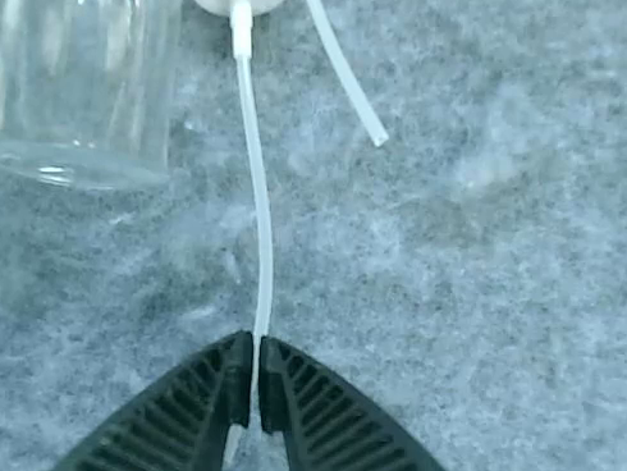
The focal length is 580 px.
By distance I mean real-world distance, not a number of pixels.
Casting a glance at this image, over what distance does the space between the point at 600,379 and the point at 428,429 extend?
0.040 meters

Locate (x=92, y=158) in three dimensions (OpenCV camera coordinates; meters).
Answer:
(-0.054, -0.019, 0.140)

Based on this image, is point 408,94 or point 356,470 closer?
point 356,470

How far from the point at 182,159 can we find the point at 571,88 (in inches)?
3.77

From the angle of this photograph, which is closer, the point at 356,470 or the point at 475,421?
the point at 356,470

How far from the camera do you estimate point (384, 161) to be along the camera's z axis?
14.0cm

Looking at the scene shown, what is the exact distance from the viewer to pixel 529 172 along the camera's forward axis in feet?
0.455

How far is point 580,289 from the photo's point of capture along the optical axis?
0.134 metres

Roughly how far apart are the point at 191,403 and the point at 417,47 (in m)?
0.100

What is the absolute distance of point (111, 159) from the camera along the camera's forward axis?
140 mm

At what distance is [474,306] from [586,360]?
2.7 centimetres

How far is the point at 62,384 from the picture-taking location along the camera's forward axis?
134mm

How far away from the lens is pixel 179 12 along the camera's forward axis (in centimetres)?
14.7

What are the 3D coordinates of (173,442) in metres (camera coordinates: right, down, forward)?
(-0.022, 0.033, 0.091)

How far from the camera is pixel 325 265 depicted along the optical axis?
5.37 inches

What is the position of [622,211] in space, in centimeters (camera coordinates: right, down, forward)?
(7.1, -0.5, 13.6)

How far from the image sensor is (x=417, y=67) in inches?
5.66

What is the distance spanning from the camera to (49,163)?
0.462 feet

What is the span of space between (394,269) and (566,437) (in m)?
0.052
